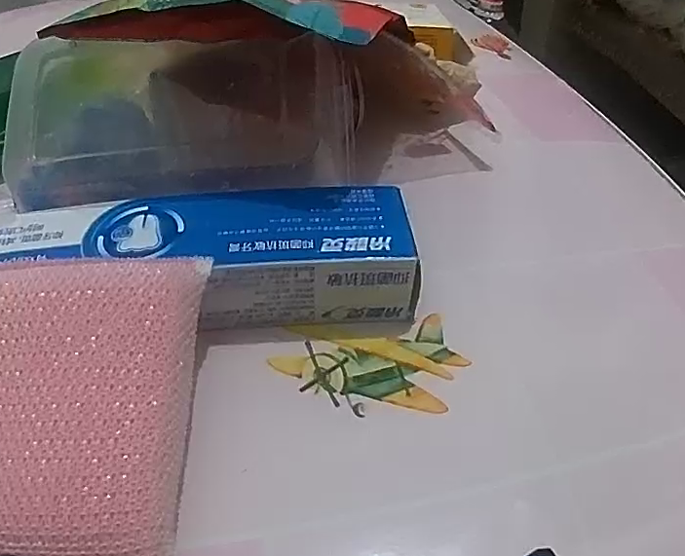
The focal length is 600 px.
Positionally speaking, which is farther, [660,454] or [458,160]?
[458,160]

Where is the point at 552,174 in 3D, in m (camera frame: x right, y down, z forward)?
(0.116, -0.060, 0.315)

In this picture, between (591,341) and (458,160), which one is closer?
(591,341)

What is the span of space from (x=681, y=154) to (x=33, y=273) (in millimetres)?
1378

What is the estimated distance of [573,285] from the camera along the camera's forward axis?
248mm

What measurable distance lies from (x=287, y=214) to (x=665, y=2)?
3.310 feet

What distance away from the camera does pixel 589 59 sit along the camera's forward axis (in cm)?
111.3

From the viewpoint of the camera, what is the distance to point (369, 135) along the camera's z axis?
33.3cm

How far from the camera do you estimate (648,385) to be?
0.209 metres

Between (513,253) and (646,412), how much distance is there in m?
0.093

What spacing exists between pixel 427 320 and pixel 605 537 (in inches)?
4.08

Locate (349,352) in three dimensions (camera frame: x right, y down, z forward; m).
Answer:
(0.003, 0.027, 0.215)

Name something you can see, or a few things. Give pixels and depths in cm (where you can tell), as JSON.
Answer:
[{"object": "pink scrub sponge", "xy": [69, 420], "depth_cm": 14.8}, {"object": "red snack wrapper", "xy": [235, 16], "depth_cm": 18.9}, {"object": "clear plastic container", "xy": [177, 127]}, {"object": "blue toothpaste box", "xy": [177, 242], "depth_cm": 20.6}]

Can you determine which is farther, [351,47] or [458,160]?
[458,160]

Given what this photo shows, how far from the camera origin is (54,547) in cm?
13.0

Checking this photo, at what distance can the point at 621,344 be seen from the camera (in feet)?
0.735

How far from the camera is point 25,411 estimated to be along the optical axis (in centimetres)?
14.7

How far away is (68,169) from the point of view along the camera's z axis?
0.719 ft
